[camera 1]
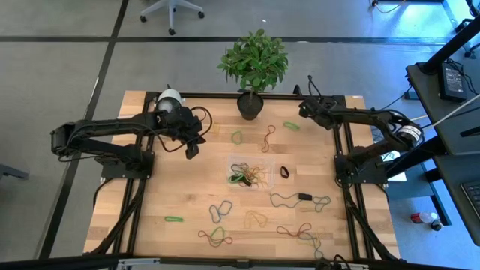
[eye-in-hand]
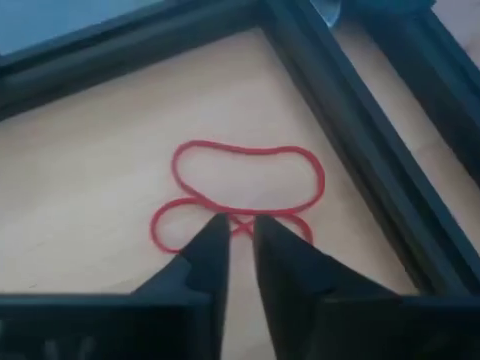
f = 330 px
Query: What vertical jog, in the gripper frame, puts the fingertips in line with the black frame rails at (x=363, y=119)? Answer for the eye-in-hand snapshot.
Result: Jog 0.03 m up.
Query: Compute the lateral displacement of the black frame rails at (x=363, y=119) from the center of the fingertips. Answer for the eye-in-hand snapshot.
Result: Roughly 0.06 m to the right for the black frame rails at (x=363, y=119).
